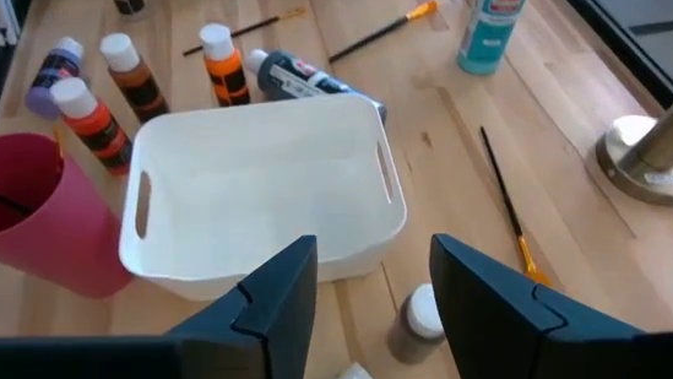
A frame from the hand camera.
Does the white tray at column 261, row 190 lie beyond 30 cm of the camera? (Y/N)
Y
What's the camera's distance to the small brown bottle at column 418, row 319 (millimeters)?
221 mm
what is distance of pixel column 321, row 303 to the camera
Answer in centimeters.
32.4 cm
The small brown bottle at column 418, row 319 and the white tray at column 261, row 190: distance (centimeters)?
20.9 cm
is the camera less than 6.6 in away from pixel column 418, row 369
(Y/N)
N
